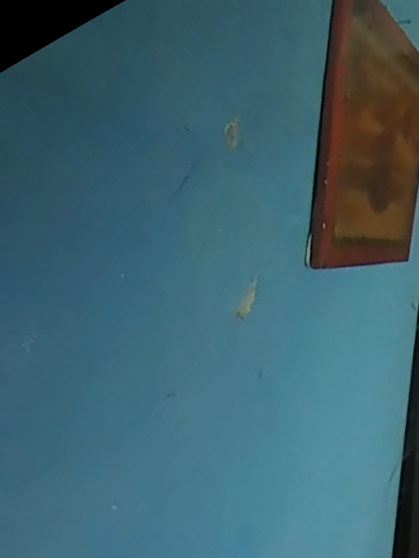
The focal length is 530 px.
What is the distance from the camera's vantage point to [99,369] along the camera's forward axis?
0.34 meters

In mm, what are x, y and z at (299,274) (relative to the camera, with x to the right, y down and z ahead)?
(97, -5, 563)

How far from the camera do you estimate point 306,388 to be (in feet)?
2.11

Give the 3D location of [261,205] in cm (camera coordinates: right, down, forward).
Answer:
(4.8, -6.8, 48.7)

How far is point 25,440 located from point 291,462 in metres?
0.40

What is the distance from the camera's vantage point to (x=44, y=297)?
26.4 centimetres

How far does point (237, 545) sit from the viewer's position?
534mm

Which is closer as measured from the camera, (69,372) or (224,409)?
(69,372)

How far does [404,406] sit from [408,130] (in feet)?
1.99

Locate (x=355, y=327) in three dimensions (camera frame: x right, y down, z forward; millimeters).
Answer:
(205, 68, 745)

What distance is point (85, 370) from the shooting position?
0.33m

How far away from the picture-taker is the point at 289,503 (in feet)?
2.13

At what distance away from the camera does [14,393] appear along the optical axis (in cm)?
29.5

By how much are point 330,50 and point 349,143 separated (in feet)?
0.34

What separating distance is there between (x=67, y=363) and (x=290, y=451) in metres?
0.39

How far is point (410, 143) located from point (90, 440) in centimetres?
70.0

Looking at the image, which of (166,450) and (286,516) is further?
(286,516)

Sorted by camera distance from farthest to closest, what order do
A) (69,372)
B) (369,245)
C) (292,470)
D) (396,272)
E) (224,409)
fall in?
(396,272) > (369,245) > (292,470) > (224,409) > (69,372)

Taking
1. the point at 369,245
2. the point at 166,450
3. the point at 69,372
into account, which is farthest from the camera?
the point at 369,245

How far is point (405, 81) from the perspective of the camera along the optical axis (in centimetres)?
76.2

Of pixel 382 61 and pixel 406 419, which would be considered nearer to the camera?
pixel 382 61

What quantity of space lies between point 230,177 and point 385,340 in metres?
0.53

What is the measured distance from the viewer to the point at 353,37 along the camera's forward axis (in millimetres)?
584
